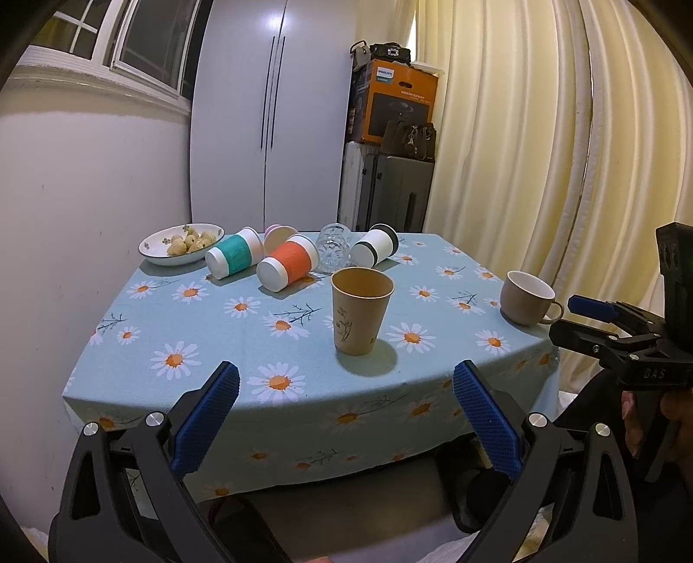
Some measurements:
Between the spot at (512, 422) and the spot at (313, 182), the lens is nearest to the spot at (512, 422).
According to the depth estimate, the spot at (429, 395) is 12 inches from the camera.
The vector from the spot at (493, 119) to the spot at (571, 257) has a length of 29 inches.
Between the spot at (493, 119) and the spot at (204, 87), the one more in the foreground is the spot at (493, 119).
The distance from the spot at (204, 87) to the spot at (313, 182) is 39 inches.
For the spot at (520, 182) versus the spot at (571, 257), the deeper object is the spot at (520, 182).
